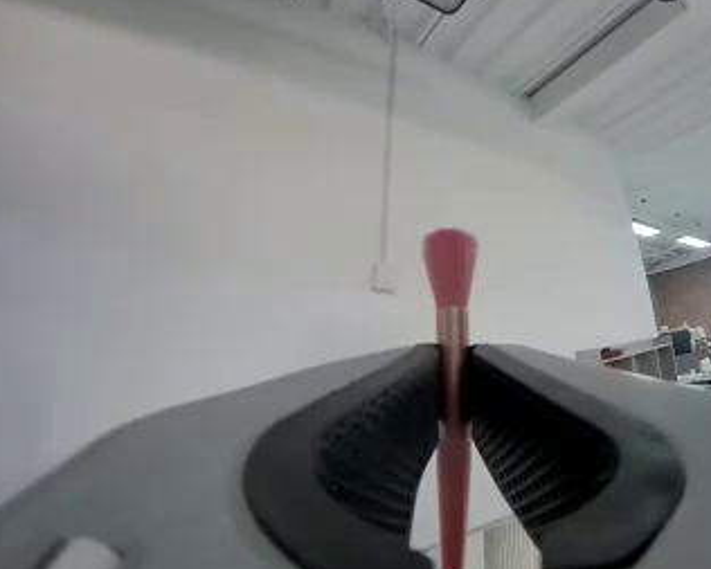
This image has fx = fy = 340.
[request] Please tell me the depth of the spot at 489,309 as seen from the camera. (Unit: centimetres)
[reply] The depth is 143.8 cm.
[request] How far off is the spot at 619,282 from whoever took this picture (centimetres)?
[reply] About 186.3 cm.
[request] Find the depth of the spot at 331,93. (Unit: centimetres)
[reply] 137.4 cm.
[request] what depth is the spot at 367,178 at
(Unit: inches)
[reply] Looks like 53.5 in.
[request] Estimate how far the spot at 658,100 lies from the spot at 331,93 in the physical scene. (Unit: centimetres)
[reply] They're about 241.1 cm apart.
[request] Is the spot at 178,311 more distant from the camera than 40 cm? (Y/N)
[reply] Y.
